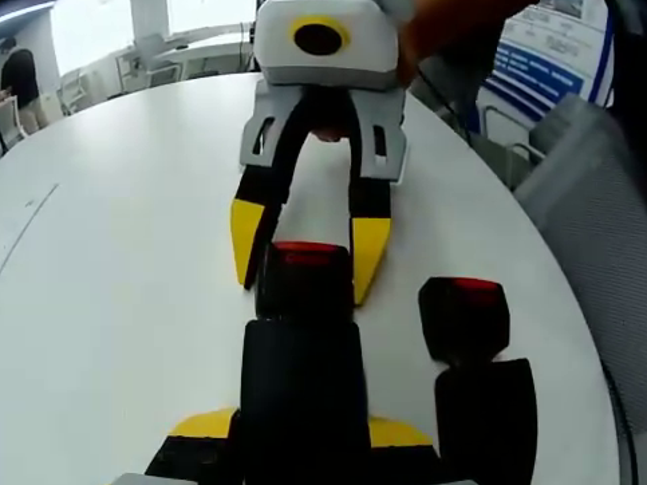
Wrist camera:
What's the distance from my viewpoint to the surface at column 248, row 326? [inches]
5
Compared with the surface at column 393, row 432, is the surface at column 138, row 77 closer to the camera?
Nope.
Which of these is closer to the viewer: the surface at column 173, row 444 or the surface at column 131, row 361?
surface at column 173, row 444
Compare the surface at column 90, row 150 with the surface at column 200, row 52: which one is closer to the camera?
surface at column 90, row 150
